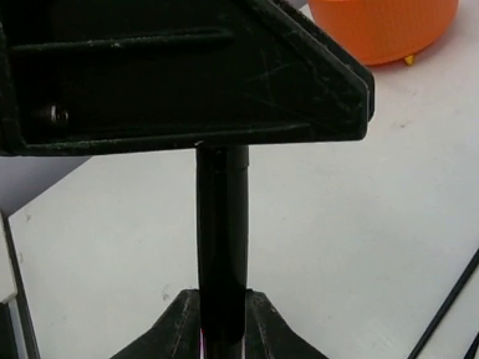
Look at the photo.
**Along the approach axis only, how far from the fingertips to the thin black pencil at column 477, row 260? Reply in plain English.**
In the gripper's forward direction, the gap from the tips to the thin black pencil at column 477, row 260 measures 13.4 cm.

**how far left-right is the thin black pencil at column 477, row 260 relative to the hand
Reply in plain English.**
For the fingers to line up with the thin black pencil at column 477, row 260, the hand should shift 18.2 cm right.

